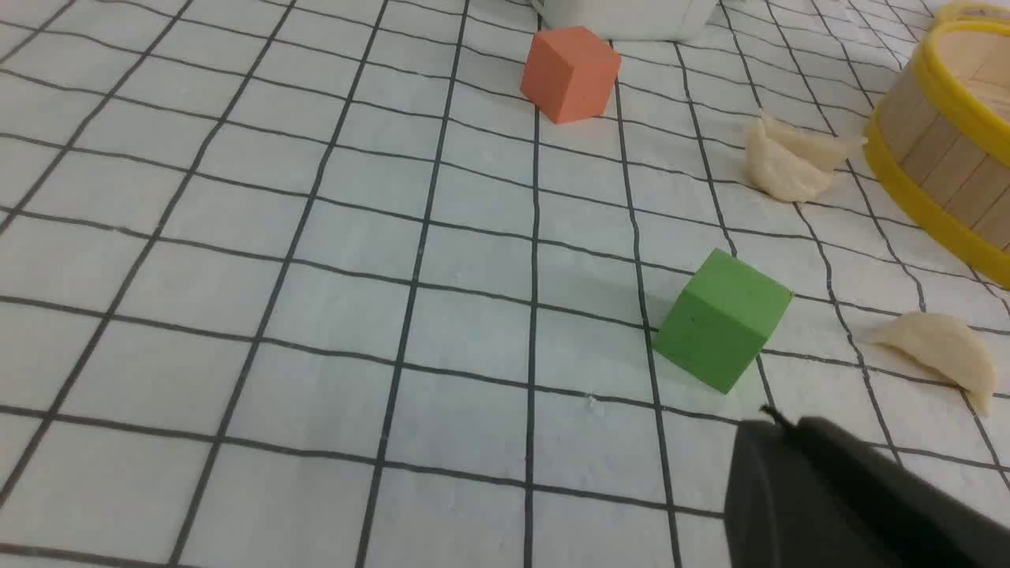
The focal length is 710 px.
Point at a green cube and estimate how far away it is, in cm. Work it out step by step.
Pixel: (721, 319)
Edge pixels: (687, 372), (754, 268)
Apparent size = √((754 - 687)² + (372 - 268)²) = 124 px
Physical size ≈ 4.8 cm
Distance = focal length · physical size / apparent size = 710 · 4.8 / 124 = 27.5 cm
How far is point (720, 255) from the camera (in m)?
0.282
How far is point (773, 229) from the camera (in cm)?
38.1
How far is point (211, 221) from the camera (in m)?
0.279
